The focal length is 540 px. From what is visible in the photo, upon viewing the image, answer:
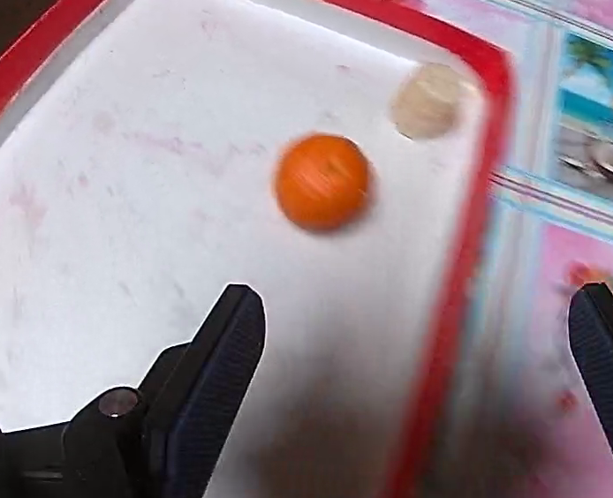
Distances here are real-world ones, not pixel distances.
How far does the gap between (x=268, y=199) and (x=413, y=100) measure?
76 millimetres

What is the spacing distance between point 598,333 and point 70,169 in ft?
0.665

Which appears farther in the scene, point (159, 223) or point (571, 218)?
point (571, 218)

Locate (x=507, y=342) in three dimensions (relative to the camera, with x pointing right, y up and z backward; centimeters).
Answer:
(7.7, -3.9, -20.3)

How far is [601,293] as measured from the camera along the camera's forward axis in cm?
9.8

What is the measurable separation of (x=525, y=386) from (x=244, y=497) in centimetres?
11.2

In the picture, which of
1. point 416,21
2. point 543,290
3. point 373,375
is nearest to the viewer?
point 373,375

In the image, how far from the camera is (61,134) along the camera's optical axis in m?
0.221

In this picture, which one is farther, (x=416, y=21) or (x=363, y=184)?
(x=416, y=21)

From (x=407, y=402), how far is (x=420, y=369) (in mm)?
13

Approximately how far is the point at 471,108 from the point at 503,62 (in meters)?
0.028

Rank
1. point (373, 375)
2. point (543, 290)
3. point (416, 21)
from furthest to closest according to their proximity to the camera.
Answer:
point (416, 21) > point (543, 290) > point (373, 375)

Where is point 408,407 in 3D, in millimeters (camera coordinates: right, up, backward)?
(34, -57, -185)

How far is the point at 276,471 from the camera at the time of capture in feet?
0.563

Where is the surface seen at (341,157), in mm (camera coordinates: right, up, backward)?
(12, 33, -192)

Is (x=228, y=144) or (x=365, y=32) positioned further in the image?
(x=365, y=32)

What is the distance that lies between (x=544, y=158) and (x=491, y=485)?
0.522 ft

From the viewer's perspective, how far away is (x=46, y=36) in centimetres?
21.6

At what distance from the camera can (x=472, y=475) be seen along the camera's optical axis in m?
0.178

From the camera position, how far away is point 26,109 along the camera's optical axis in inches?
8.70

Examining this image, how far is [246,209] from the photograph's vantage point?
0.214 metres

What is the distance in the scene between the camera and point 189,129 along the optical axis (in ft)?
0.750

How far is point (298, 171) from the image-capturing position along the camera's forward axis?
0.192 m
